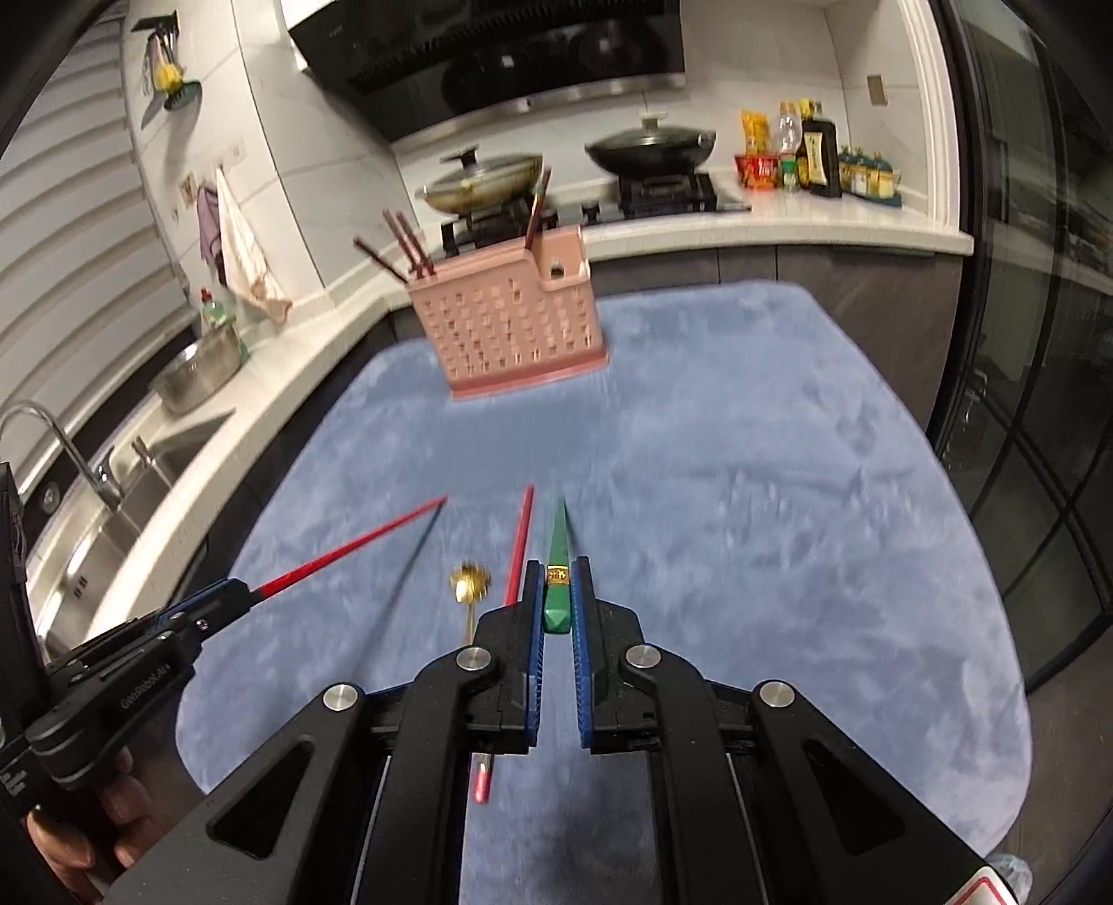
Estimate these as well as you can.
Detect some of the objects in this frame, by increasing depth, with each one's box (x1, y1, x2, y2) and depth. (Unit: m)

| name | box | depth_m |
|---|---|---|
| gold spoon | [449, 561, 490, 646] | 0.284 |
| pink utensil basket | [408, 226, 608, 398] | 0.417 |
| dark sauce bottle | [802, 101, 842, 198] | 0.697 |
| white towel | [216, 168, 292, 324] | 0.702 |
| metal pot | [585, 113, 716, 179] | 0.721 |
| metal pot | [415, 146, 543, 216] | 0.811 |
| black gas stove | [442, 173, 749, 257] | 0.819 |

